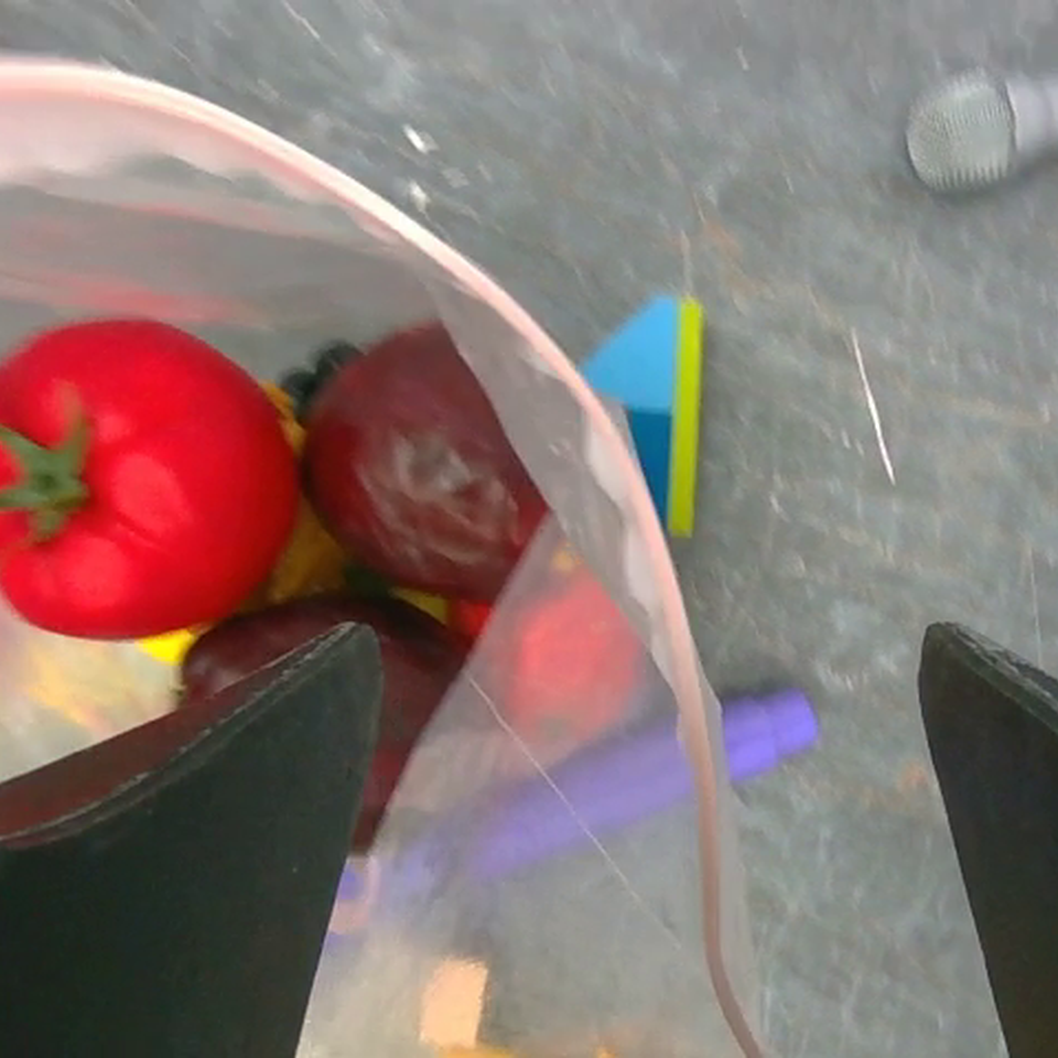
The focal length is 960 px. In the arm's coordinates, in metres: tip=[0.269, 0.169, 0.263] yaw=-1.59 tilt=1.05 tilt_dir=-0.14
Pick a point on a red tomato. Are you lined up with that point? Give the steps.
Red tomato: pixel (128, 508)
Going straight down, the gripper lands at: (533, 662)
Gap right in the picture: about -0.105 m
Gap up in the picture: about 0.032 m
Picture right, in the arm's axes = (cos(yaw), sin(yaw)) = (cos(-1.59), sin(-1.59)) = (-0.019, -1.000)
Picture up, in the arm's axes = (-sin(yaw), cos(yaw)) = (1.000, -0.019)
Move = gap right * picture right + gap up * picture up = -0.105 * (-0.019, -1.000) + 0.032 * (1.000, -0.019) = (0.034, 0.104) m
Target = tip + move = (0.269, 0.169) + (0.034, 0.104) = (0.303, 0.273) m
Distance to move = sqrt(0.034^2 + 0.104^2) = 0.109 m
Lined up (within 0.02 m)? 0.109 >= 0.02, so no
